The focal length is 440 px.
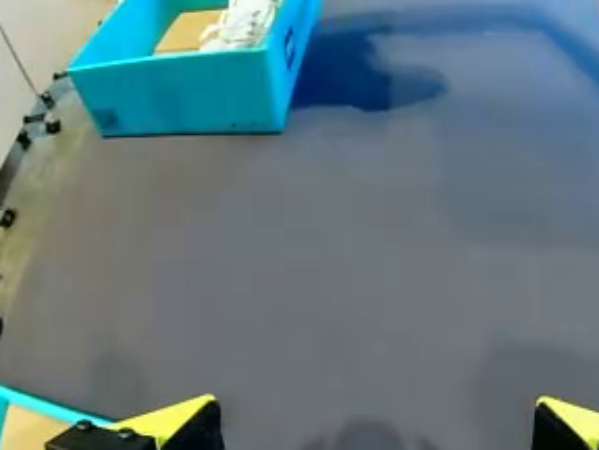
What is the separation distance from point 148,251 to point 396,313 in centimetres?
30.1

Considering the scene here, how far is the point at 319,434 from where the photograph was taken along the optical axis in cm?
37.8

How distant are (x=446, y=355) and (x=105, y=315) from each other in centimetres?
38.2

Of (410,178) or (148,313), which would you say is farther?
(410,178)

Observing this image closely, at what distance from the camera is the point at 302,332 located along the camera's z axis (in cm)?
43.7

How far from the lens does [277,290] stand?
0.467m

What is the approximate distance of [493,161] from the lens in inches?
20.86

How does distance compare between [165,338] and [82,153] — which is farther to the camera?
[82,153]

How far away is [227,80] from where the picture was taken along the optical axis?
0.525 m

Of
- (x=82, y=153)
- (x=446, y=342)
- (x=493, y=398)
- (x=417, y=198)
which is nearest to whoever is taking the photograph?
(x=493, y=398)

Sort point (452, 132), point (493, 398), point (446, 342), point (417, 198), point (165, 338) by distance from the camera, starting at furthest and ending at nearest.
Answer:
point (452, 132) → point (417, 198) → point (165, 338) → point (446, 342) → point (493, 398)

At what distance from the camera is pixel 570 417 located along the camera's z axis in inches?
3.28

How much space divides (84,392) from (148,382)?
86 mm

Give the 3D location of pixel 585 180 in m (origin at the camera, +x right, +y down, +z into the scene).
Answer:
(0.378, -0.064, 0.496)

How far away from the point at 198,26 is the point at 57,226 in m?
0.471

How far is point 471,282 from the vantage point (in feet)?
1.447

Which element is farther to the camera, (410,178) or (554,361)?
(410,178)

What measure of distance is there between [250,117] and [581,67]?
1.894 feet

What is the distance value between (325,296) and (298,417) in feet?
0.424

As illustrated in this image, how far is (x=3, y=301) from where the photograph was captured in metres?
1.444

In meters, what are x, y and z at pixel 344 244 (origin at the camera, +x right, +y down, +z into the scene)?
(0.050, 0.022, 0.488)

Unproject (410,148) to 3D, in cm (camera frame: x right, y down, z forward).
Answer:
(14.3, -10.0, 55.6)

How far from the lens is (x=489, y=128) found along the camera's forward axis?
1.850ft
